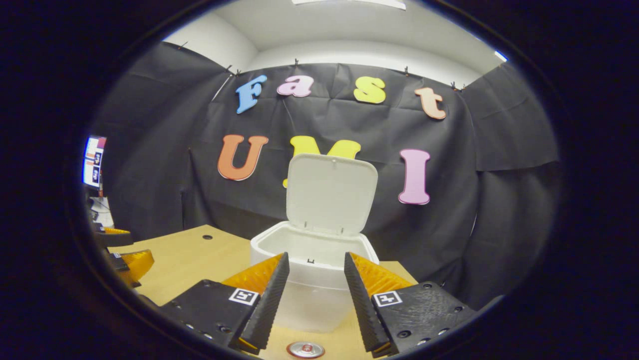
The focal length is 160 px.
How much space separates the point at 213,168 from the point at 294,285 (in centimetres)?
90.8

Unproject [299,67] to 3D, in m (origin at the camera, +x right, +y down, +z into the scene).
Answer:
(-0.157, -0.984, 0.851)

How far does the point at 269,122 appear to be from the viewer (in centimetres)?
81.9

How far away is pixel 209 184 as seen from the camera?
2.591 ft

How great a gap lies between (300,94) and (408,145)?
697mm

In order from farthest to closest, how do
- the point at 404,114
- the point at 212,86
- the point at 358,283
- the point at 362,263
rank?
the point at 212,86 → the point at 404,114 → the point at 362,263 → the point at 358,283

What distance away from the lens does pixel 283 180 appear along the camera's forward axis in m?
0.780

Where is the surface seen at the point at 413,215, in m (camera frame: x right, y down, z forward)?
(0.442, 0.166, 0.661)

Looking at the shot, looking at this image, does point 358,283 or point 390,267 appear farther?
point 390,267

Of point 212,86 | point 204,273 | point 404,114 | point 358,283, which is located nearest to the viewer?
point 358,283

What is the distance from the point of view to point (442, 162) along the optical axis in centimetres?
63.5

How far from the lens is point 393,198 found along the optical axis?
0.683 m

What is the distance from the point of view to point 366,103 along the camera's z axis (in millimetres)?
756

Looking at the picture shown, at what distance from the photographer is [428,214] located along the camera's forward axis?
648 millimetres

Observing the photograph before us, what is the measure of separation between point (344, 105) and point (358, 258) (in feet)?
2.860

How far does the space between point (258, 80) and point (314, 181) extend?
108.3 cm

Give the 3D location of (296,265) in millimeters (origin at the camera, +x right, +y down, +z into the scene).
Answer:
(-33, 123, 188)

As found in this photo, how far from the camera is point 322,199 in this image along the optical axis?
370mm

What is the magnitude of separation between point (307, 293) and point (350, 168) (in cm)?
29.4

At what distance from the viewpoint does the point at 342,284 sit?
18.3 centimetres

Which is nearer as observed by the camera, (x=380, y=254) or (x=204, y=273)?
(x=204, y=273)

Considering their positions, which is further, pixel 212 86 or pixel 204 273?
pixel 212 86

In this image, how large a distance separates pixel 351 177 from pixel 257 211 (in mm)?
594
